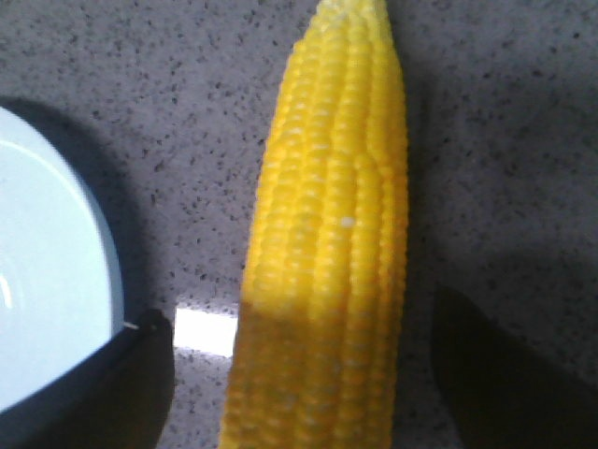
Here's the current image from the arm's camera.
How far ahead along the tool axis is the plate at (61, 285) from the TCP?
65 mm
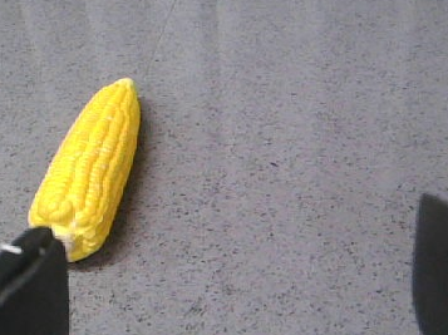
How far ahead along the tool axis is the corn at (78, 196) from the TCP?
218 mm
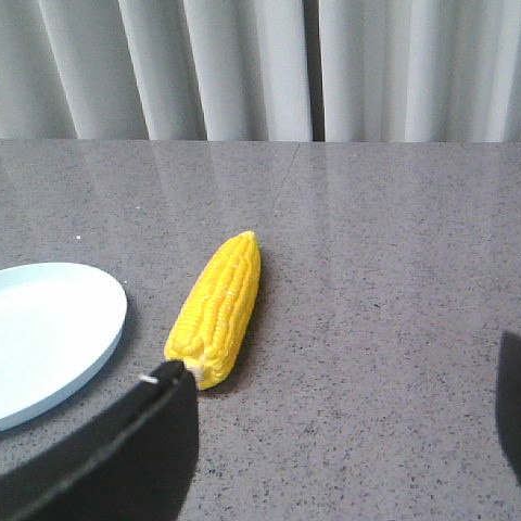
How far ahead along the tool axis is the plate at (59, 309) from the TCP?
306 mm
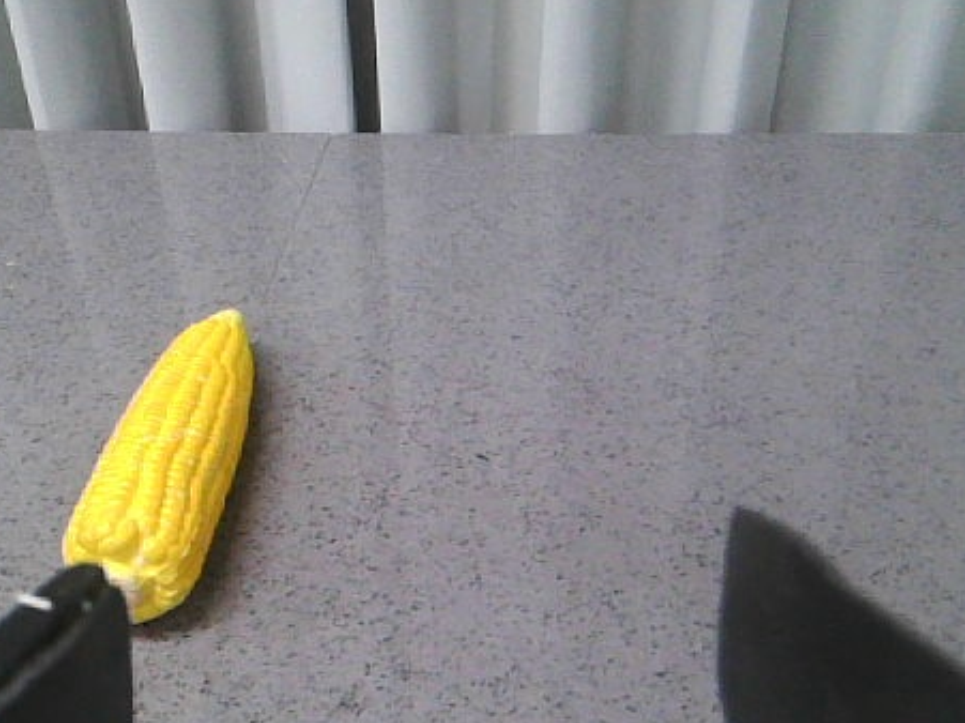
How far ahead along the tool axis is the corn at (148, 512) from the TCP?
216 mm
